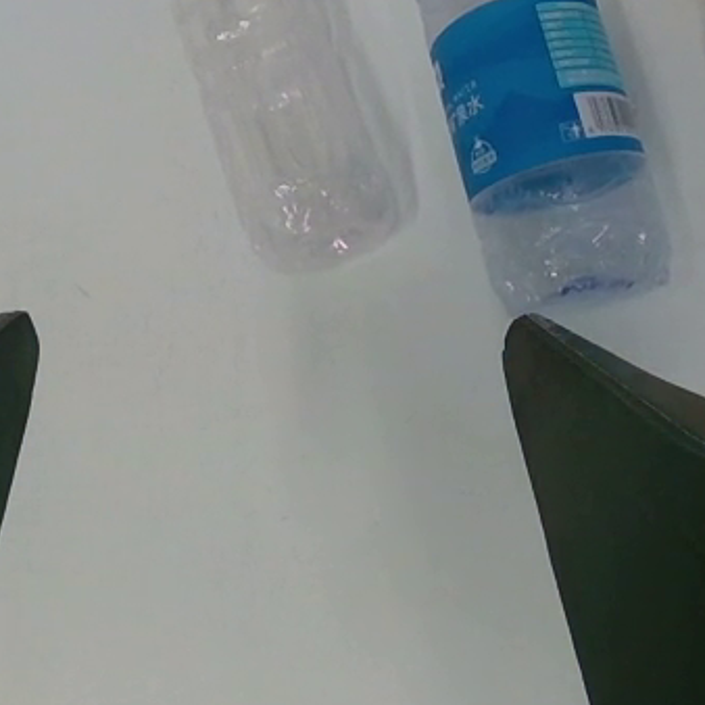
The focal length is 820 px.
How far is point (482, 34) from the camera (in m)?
0.288
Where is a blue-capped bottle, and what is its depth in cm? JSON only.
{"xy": [541, 119], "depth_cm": 27.2}
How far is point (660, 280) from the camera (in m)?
0.272
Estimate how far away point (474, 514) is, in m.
0.325
